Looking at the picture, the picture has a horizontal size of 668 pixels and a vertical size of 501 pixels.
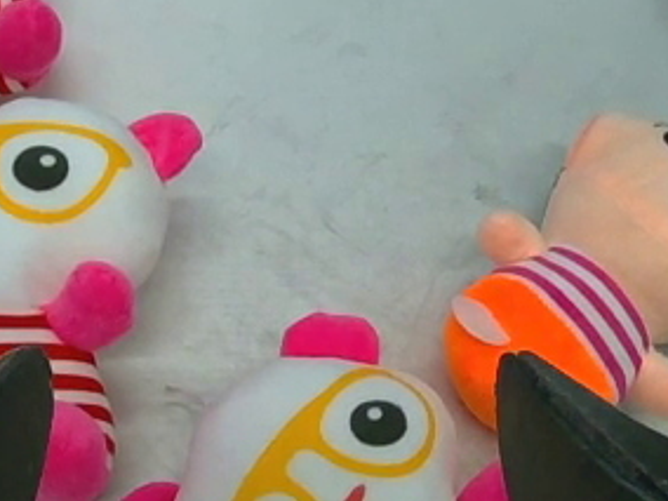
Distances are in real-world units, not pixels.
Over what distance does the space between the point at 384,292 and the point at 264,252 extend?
63 mm

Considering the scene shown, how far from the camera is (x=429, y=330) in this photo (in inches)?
18.09

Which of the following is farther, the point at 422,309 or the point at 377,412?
the point at 422,309

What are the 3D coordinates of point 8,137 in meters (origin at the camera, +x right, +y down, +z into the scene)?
(-0.132, -0.046, 0.372)

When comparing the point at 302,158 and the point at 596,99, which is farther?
the point at 596,99

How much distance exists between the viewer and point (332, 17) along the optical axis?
55.7cm

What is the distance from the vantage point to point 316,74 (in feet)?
1.745

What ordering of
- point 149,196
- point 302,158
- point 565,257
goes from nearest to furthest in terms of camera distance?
point 149,196
point 565,257
point 302,158

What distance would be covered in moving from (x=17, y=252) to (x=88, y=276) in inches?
1.34

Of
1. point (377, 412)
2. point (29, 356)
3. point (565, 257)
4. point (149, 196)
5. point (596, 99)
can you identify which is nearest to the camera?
point (29, 356)

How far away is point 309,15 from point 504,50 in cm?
12.0

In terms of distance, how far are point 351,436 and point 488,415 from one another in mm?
90

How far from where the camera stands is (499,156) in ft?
1.713

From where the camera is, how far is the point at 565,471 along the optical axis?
0.361 feet

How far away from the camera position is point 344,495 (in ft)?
1.057

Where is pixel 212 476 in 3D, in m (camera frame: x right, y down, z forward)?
(-0.044, 0.082, 0.334)

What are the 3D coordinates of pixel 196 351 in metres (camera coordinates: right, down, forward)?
(-0.065, 0.048, 0.434)

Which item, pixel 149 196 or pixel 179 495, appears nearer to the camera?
pixel 179 495

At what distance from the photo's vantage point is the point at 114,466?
0.400m

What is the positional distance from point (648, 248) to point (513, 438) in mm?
285

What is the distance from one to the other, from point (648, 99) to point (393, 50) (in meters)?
0.156

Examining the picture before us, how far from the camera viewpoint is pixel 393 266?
475 millimetres

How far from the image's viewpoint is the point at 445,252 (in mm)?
484
